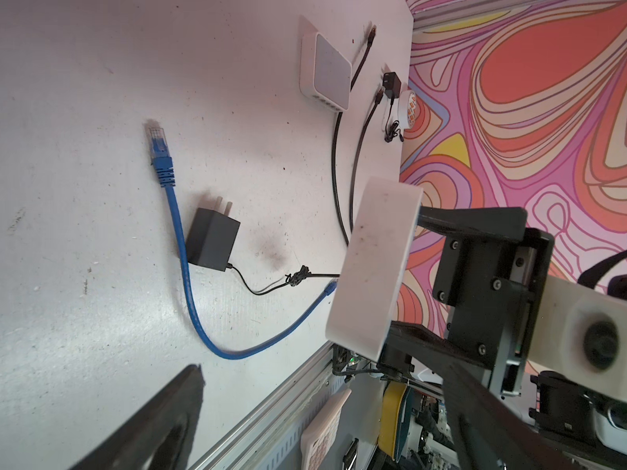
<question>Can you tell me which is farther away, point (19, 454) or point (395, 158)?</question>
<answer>It's point (395, 158).</answer>
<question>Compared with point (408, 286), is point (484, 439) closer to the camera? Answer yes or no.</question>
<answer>yes</answer>
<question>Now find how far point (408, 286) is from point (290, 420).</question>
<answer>My estimate is 56.0 cm.</answer>
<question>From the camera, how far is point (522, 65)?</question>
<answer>62.3 cm.</answer>
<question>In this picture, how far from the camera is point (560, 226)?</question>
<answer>It's roughly 61.5 cm from the lens.</answer>
